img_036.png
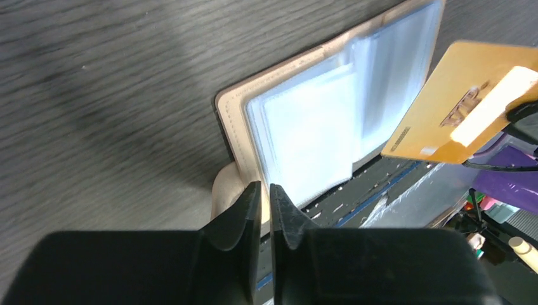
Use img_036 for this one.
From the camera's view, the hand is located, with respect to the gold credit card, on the left.
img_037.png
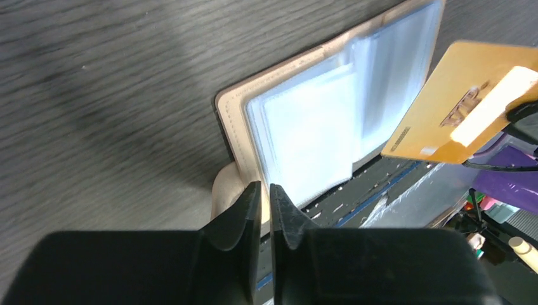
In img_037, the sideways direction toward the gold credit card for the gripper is right.
